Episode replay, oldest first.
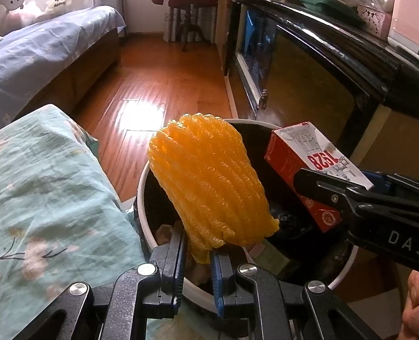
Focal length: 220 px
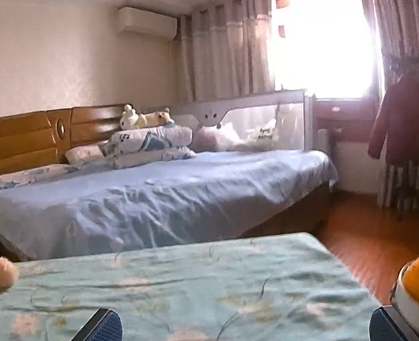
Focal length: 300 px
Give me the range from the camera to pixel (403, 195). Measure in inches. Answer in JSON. {"result_in": 84.4}
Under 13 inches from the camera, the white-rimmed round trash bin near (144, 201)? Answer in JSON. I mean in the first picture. {"result": true}
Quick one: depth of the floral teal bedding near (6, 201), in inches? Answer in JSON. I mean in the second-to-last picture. {"result_in": 6.8}
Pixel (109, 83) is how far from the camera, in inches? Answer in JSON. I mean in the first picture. {"result_in": 52.8}
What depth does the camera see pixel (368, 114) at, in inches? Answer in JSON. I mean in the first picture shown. {"result_in": 8.5}
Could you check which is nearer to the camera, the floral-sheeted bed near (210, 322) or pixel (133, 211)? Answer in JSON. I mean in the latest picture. {"result": "floral-sheeted bed near (210, 322)"}
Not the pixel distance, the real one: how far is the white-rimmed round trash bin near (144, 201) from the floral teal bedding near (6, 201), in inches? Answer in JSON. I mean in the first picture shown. {"result_in": 7.0}
